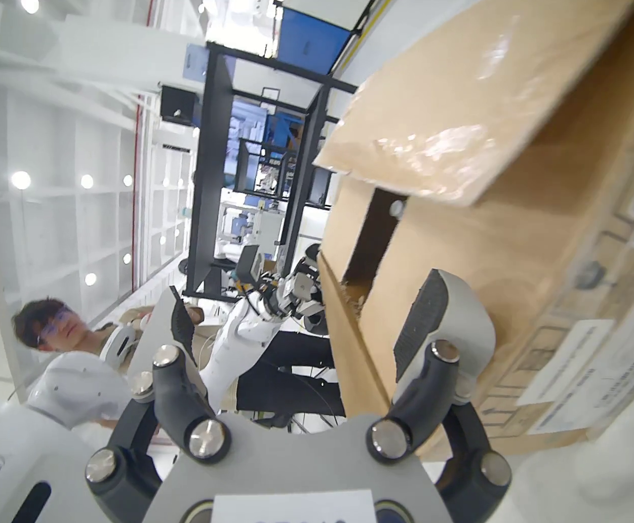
Subtracting the depth of the spot at column 217, row 384 from that of the spot at column 128, row 38 gives 1983 mm.
Relative to the camera, the spot at column 80, row 176 sits at a depth of 3475 mm.
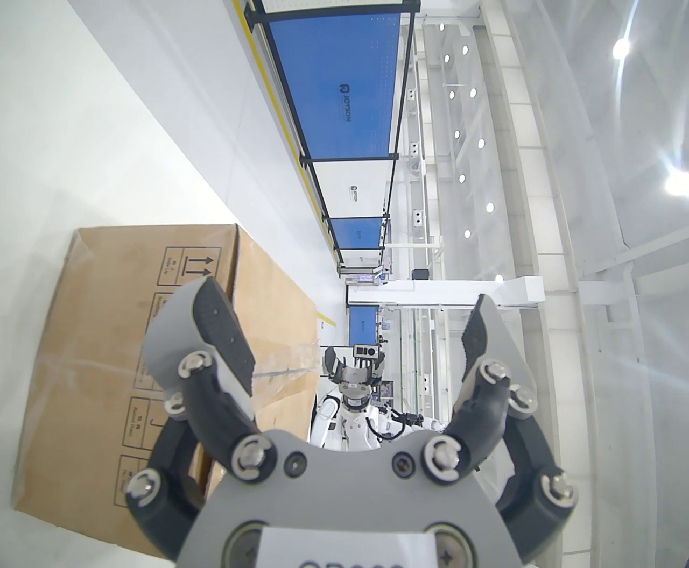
Relative to the camera, the spot at column 382, row 316 sits at a depth of 7167 mm.
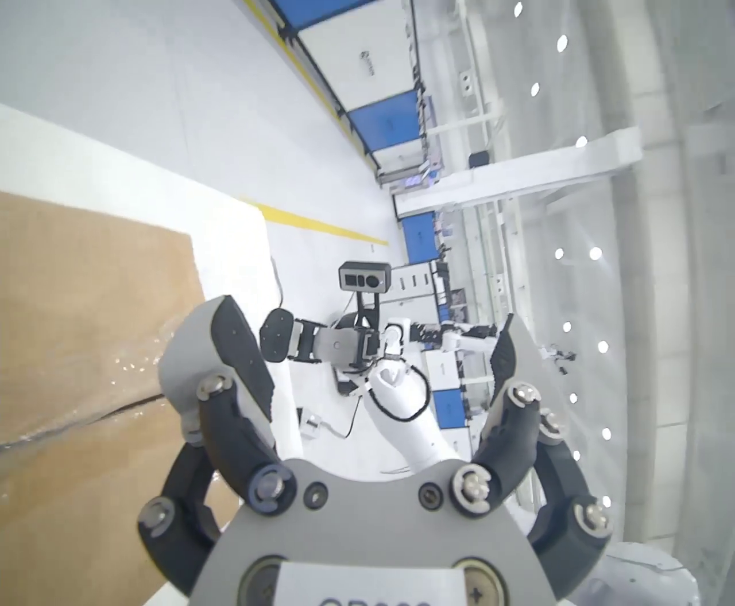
Relative to the camera, the spot at column 548, row 438 sits at a depth of 74 mm.
